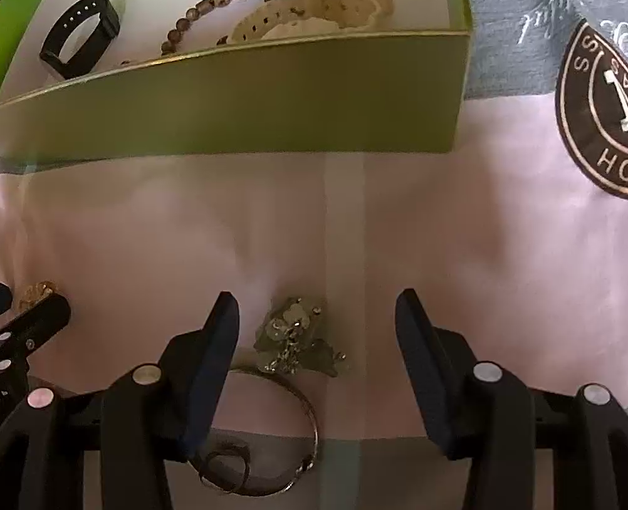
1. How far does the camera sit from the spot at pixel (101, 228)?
The camera is 17cm from the spot at pixel (101, 228).
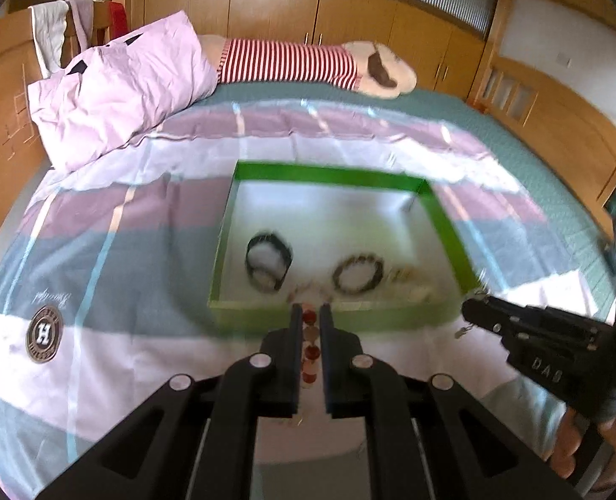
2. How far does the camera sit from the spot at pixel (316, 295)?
The camera is 28cm from the spot at pixel (316, 295).
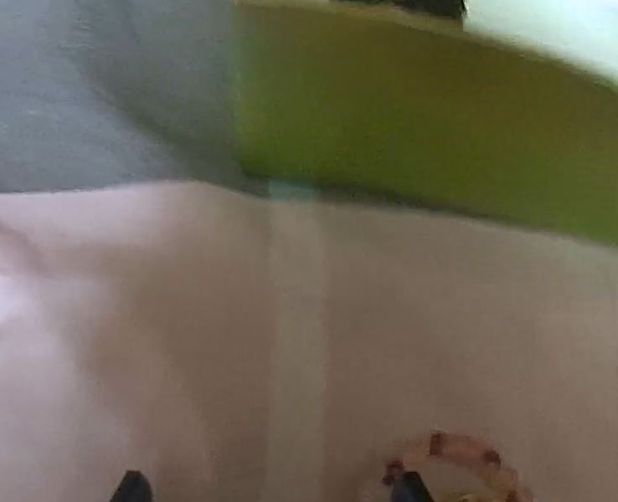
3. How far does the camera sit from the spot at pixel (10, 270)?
The camera is 14cm from the spot at pixel (10, 270).
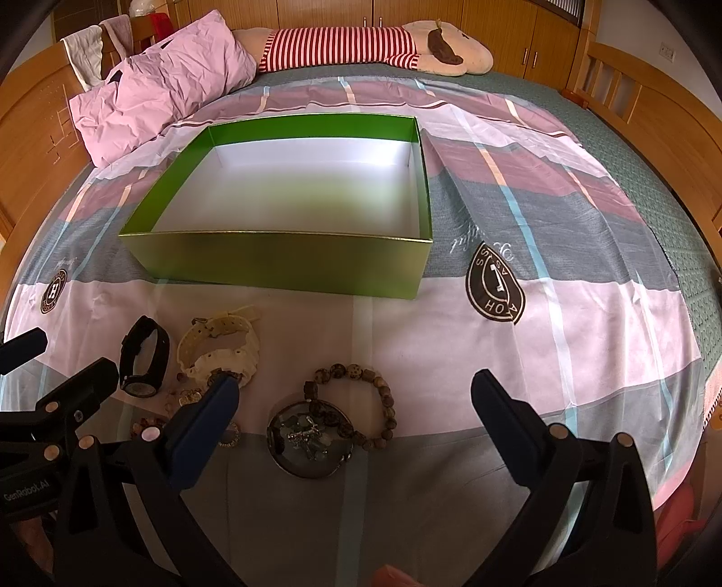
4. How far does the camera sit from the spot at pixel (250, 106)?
The camera is 48cm from the spot at pixel (250, 106).
